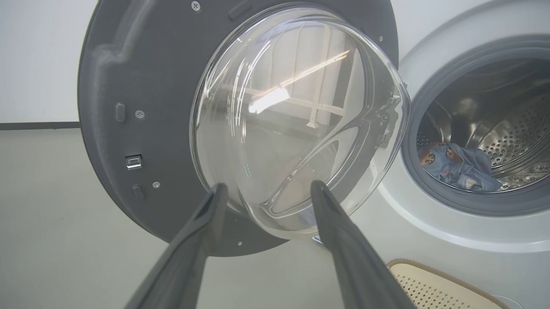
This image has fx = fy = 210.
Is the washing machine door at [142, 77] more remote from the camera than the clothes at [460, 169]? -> no
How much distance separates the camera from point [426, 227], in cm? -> Approximately 48.0cm.
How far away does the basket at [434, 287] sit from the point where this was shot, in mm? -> It's 476mm away.
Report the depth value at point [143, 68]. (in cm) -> 18.4cm from the camera.
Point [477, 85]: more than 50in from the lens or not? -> no
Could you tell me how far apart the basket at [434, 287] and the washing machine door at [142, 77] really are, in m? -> Around 0.691m.
